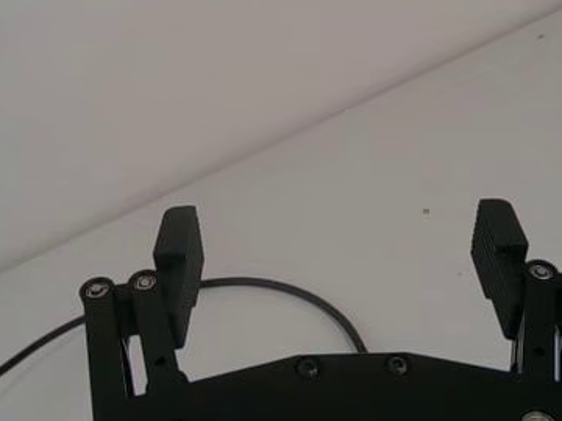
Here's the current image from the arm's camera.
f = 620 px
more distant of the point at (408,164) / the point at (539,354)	the point at (408,164)
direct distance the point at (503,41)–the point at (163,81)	33.5 centimetres
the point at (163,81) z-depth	45.8 centimetres
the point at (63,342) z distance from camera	40.6 centimetres
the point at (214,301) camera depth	38.9 centimetres
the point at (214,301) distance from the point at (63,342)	10.3 centimetres
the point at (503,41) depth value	57.9 centimetres
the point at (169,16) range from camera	44.4 centimetres
